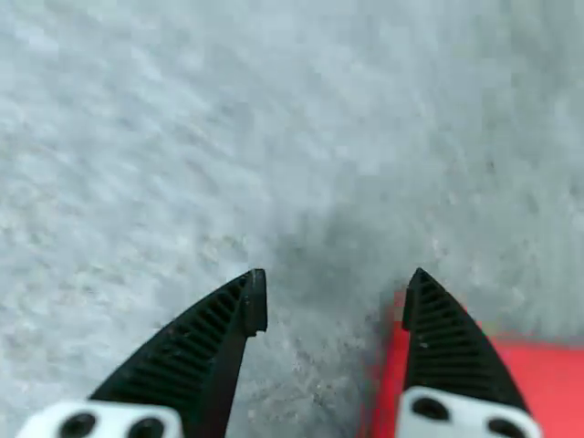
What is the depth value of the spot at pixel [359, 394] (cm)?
~15.1 centimeters.
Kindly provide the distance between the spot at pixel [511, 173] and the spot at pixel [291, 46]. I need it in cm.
~7.6 centimeters.
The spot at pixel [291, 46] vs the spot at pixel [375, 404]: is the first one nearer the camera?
Yes.
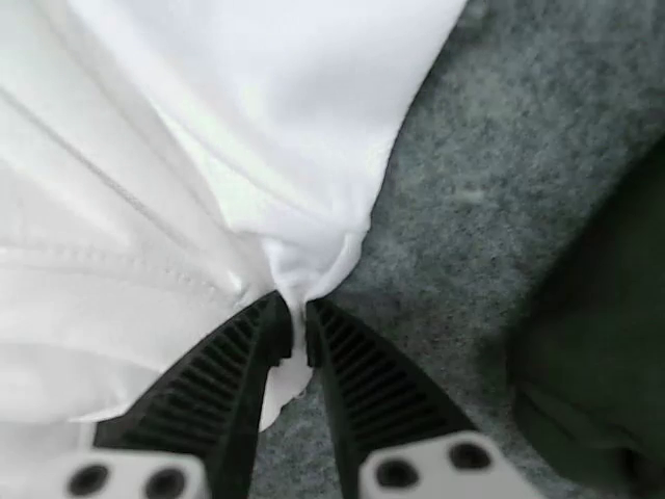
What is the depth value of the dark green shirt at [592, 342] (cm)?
~9.1 centimeters.
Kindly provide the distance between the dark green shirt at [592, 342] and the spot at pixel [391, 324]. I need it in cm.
~4.7 centimeters.
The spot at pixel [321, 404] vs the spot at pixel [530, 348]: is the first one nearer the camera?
No.
